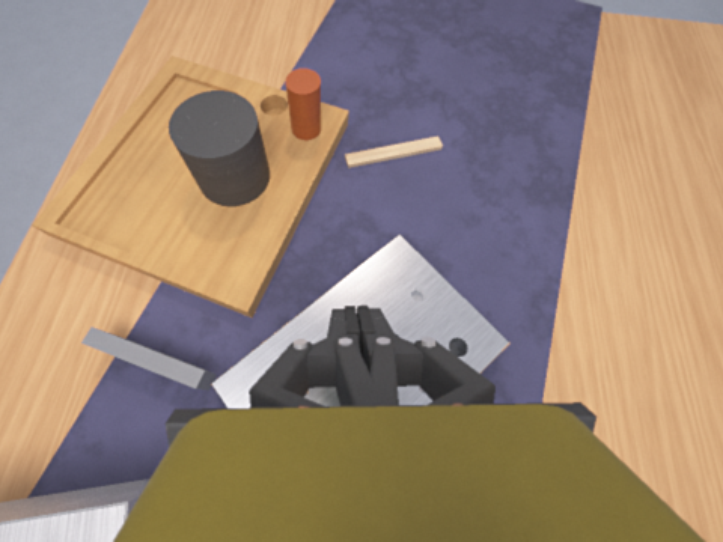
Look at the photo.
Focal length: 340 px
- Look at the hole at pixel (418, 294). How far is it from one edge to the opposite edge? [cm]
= 0.8
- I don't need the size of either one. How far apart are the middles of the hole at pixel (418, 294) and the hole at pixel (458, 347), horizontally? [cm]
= 3.5
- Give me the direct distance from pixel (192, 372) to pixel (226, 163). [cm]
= 11.1
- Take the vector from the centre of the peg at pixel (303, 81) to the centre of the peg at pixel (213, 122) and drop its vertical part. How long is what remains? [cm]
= 6.3
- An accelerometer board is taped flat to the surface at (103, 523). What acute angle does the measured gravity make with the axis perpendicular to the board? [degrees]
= 0
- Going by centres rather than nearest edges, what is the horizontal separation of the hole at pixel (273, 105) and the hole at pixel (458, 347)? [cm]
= 20.9
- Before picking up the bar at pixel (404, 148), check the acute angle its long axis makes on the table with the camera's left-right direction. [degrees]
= 16
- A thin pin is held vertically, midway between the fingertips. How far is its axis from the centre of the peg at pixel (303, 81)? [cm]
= 15.2
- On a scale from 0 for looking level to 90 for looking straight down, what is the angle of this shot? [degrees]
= 68
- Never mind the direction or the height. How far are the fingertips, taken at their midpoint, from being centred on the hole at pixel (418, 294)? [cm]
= 4.5
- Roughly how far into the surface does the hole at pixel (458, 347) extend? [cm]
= 1.4
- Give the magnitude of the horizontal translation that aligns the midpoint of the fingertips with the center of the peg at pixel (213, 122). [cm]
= 13.2
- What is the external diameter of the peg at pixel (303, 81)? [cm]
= 2.2
